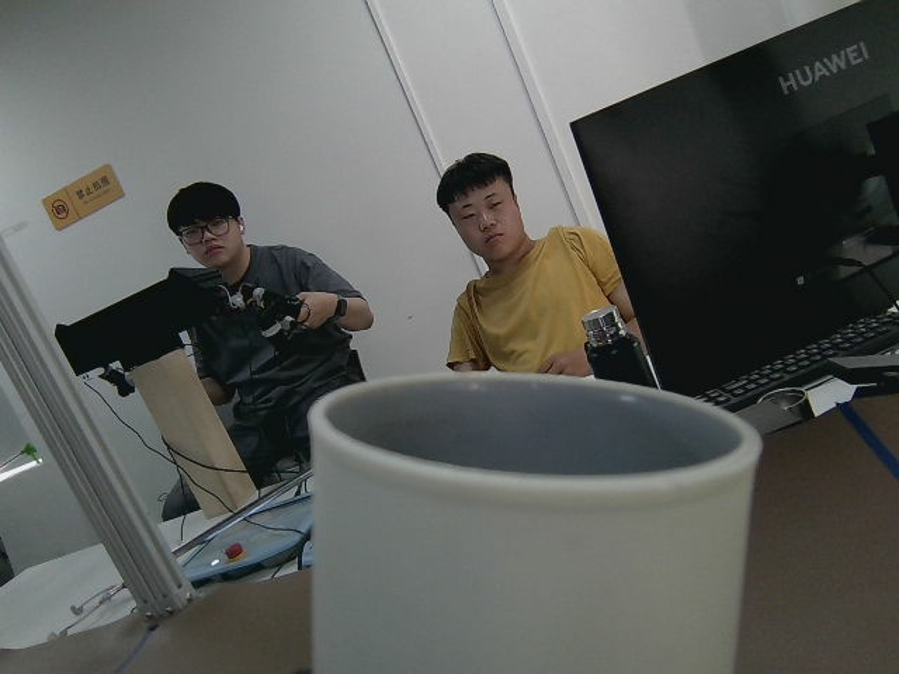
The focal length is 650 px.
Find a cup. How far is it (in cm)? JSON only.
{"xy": [516, 523], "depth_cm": 8.9}
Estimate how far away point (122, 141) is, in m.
2.758
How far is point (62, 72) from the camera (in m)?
2.732
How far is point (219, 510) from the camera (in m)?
1.508
